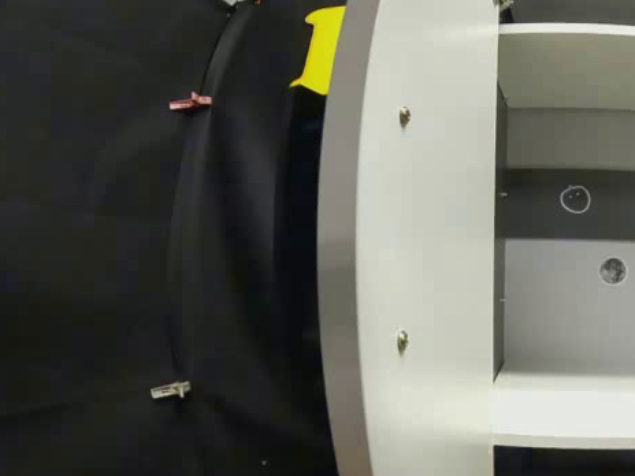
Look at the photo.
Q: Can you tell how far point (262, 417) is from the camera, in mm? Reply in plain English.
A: In camera coordinates, point (262, 417) has a depth of 967 millimetres.
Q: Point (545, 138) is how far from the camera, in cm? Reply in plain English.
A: The camera sees point (545, 138) at a depth of 57.5 centimetres.
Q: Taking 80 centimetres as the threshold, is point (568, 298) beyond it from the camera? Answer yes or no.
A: no
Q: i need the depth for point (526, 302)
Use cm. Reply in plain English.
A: From the lens, point (526, 302) is about 57.0 centimetres away.
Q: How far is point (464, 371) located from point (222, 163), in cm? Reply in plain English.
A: The segment joining point (464, 371) and point (222, 163) has a length of 89.1 centimetres.
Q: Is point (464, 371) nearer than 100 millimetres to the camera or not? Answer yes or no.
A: no
